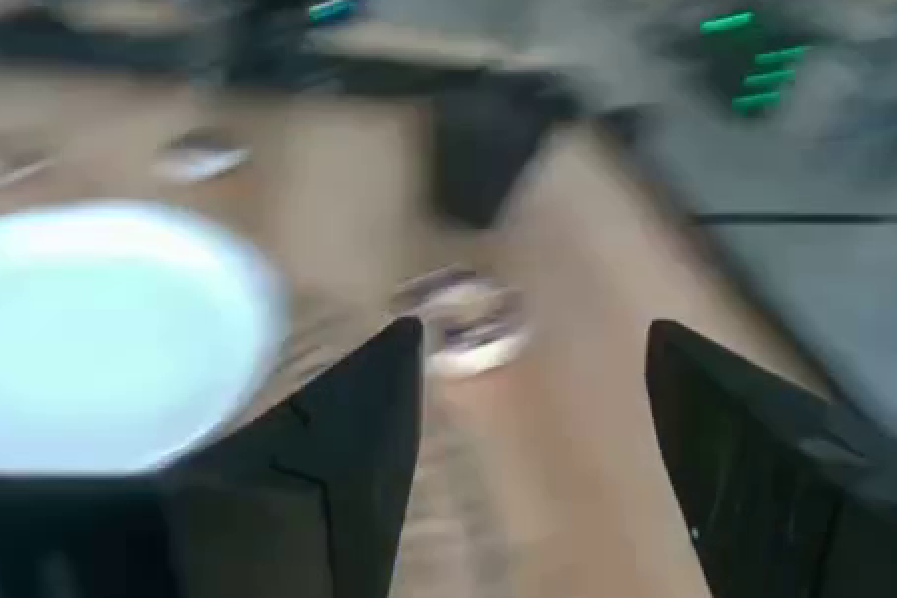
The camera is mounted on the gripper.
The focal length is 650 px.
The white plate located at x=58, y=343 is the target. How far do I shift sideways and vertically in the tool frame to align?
23.4 centimetres to the left / 10.9 centimetres down
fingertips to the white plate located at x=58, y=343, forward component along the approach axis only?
20.8 centimetres
